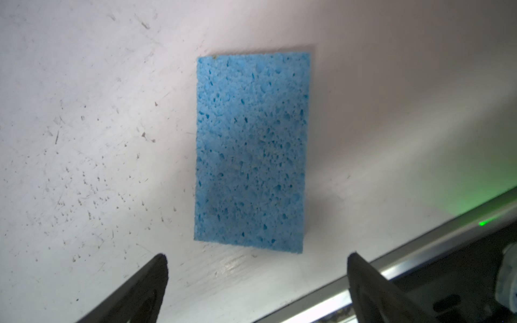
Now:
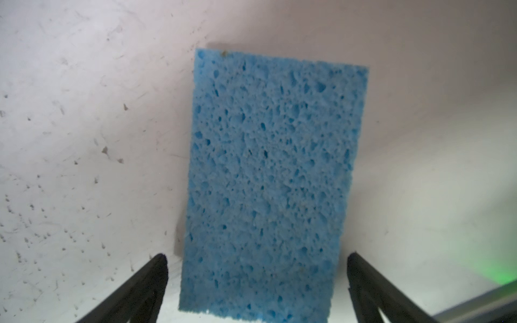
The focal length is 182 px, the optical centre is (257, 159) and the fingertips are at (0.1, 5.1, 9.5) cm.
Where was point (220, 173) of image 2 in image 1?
[216, 137]
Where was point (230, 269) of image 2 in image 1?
[227, 206]
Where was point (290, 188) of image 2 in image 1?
[265, 142]
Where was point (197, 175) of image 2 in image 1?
[201, 140]
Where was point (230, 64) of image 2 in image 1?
[219, 63]
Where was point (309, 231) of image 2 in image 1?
[281, 172]
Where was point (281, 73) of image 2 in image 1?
[252, 65]
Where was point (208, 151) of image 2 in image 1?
[208, 122]
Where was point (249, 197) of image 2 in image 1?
[237, 151]
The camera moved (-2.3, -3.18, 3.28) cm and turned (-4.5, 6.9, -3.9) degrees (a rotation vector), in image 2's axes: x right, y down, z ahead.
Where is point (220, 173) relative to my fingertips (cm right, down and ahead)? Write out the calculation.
In image 1: (216, 137)
Lens distortion: small
Without the rotation = (216, 137) rotated by (4.5, -6.9, 3.9) degrees = (194, 118)
Disparity in y = 118 - 173 = -55 px
Pixels from centre = 118 - 159 = -41 px
Depth = (focal length · move down - pixels from centre · move ahead) / disparity = (182 · (-3.18) - (-41) · 3.28) / (-55) = (-578.76 - (-134.48)) / (-55) = -444.28 / (-55) = 8.1 cm
Right of the camera = (x - centre x) · depth / focal length = (220 - 257) · 8.1 / 182 = -1.6 cm
Down from the camera = (y - centre y) · depth / focal length = (173 - 159) · 8.1 / 182 = 0.6 cm
Offset = (right, down, depth) - fingertips = (-1.6, 0.6, 8.1) - (0.1, 5.1, 9.5) = (-1.7, -4.5, -1.4) cm
Would the fingertips close on that exact spot? no
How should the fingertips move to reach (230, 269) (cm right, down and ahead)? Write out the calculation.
In image 1: (227, 206)
Lens distortion: small
Without the rotation = (227, 206) rotated by (4.5, -6.9, 3.9) degrees = (202, 189)
Disparity in y = 189 - 269 = -80 px
Pixels from centre = 189 - 159 = 30 px
Depth = (focal length · move down - pixels from centre · move ahead) / disparity = (182 · (-3.18) - 30 · 3.28) / (-80) = (-578.76 - 98.4) / (-80) = -677.16 / (-80) = 8.5 cm
Right of the camera ≈ -1.3 cm
Down from the camera ≈ 4.8 cm
Offset = (right, down, depth) - fingertips = (-1.3, 4.8, 8.5) - (0.1, 5.1, 9.5) = (-1.4, -0.3, -1.0) cm
Would the fingertips close on that exact spot? yes
